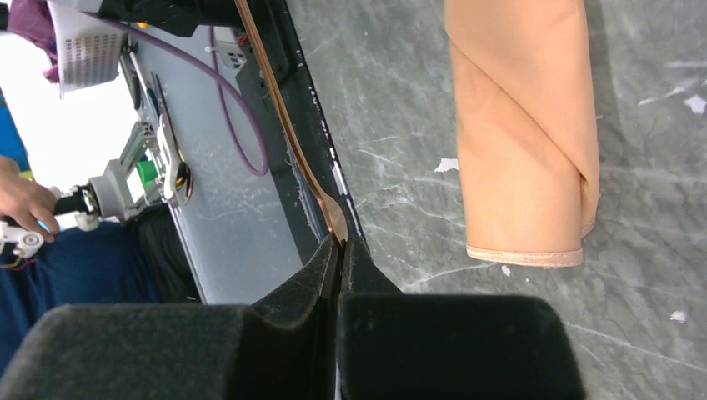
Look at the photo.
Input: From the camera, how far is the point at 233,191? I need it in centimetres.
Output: 53.4 centimetres from the camera.
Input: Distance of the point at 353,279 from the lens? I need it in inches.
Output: Roughly 3.7 inches.
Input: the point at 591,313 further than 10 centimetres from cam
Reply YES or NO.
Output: YES
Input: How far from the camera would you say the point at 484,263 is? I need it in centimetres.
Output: Somewhere near 27.1 centimetres.
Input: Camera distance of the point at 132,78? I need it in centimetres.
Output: That's 70.4 centimetres.
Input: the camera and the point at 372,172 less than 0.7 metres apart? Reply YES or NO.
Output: YES
